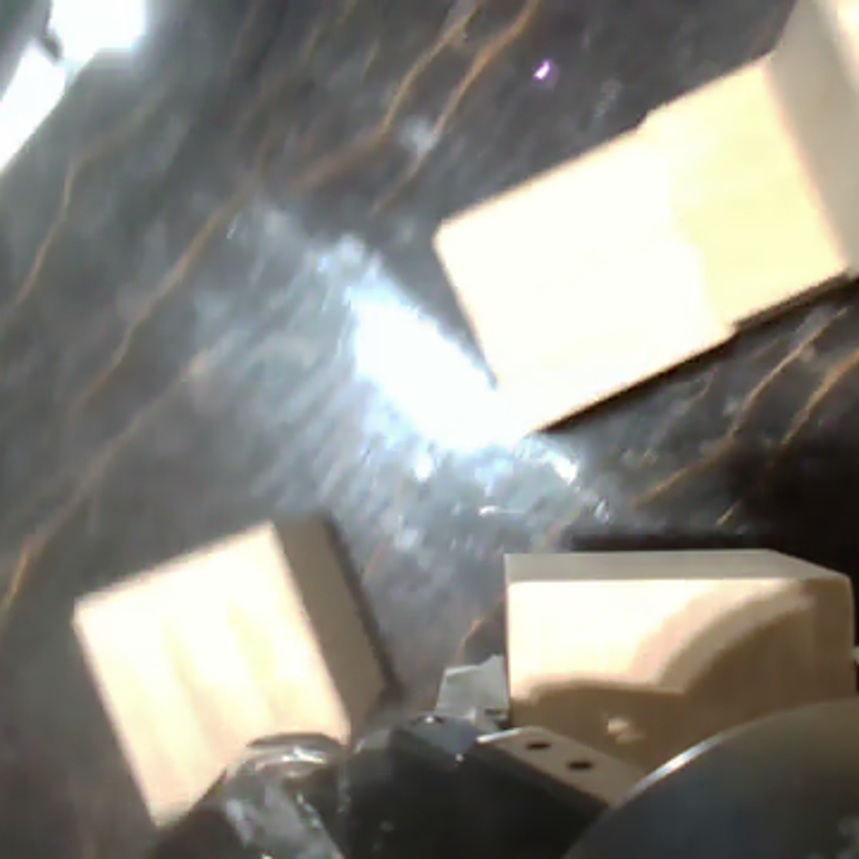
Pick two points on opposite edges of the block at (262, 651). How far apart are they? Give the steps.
Real span ≈ 7.8 cm
Edges: (111, 716), (359, 611)
Span in the image = √((359 − 111)² + (716 − 611)²) = 269 px
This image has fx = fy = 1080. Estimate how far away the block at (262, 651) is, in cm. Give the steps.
Distance = focal length × real span ÷ span in the image = 1080 × 7.8 ÷ 269 = 31.3 cm
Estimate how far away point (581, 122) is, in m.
0.34
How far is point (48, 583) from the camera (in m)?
0.35
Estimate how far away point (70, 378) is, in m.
0.35
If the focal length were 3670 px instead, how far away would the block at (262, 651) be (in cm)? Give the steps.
Distance = focal length × real span ÷ span in the image = 3670 × 7.8 ÷ 269 = 106.4 cm
